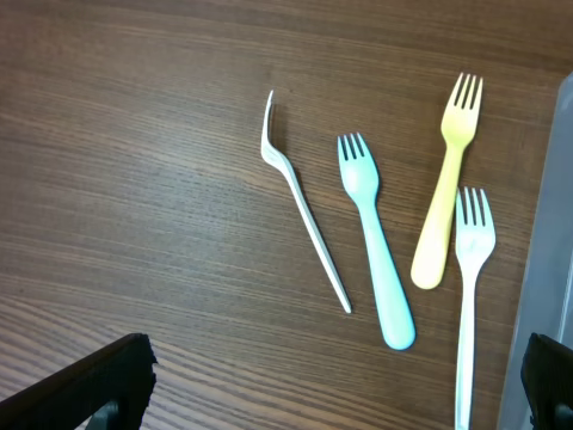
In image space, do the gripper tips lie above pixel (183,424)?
Yep

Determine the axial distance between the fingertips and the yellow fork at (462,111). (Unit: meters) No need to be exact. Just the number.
0.22

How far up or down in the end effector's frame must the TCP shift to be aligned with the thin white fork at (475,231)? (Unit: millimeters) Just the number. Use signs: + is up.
-53

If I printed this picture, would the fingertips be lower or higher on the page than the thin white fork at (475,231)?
Lower

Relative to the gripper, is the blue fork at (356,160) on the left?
Nope

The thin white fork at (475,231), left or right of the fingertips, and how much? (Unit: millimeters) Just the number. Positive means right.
93

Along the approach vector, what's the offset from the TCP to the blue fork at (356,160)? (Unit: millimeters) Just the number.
195

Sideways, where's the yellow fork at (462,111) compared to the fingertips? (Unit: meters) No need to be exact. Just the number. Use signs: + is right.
0.09

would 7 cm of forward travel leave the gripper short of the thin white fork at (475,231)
Yep

